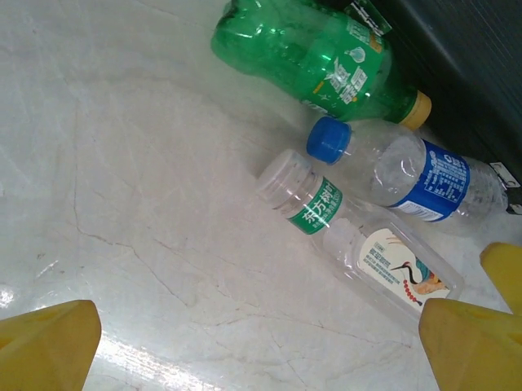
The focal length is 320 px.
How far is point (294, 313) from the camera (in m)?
0.259
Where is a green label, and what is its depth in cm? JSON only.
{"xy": [316, 215], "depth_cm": 20.8}
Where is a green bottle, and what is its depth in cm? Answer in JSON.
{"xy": [307, 48], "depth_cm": 19.1}
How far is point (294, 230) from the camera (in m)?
0.255
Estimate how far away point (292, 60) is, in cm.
19.4
